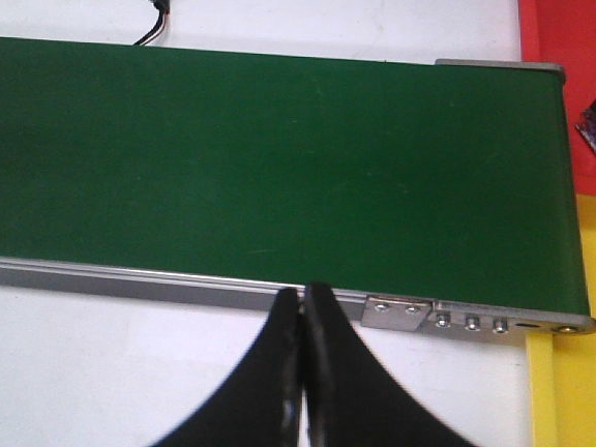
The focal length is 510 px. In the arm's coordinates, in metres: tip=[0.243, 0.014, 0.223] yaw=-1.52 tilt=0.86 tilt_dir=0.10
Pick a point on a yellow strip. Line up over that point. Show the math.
Yellow strip: at (538, 343)
Spot straight below the gripper: (332, 397)
Gap right in the image ≈ 0.115 m
Gap up in the image ≈ 0.030 m
Image right, in the arm's axes = (cos(yaw), sin(yaw)) = (cos(-1.52), sin(-1.52)) = (0.051, -0.999)
Image up, in the arm's axes = (-sin(yaw), cos(yaw)) = (0.999, 0.051)
Move = gap right × image right + gap up × image up = 0.115 × (0.051, -0.999) + 0.030 × (0.999, 0.051) = (0.036, -0.113) m
New position = tip + move = (0.243, 0.014) + (0.036, -0.113) = (0.279, -0.099) m
Distance to move = √(0.036² + (-0.113)²) = 0.119 m
Lined up to begin with (within 0.02 m)? 0.119 ≥ 0.02, so no
